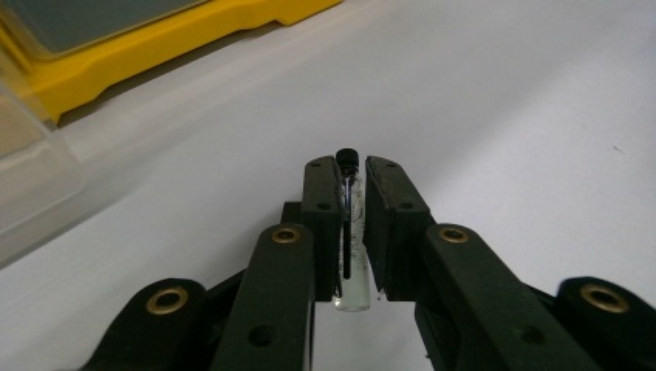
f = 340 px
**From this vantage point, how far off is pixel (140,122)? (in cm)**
16.2 cm

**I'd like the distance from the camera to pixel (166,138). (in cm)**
15.8 cm

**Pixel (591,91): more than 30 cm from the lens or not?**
no

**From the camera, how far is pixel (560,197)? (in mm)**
153 mm

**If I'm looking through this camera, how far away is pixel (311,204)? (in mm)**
84 mm

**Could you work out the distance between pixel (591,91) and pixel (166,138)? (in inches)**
9.3 in

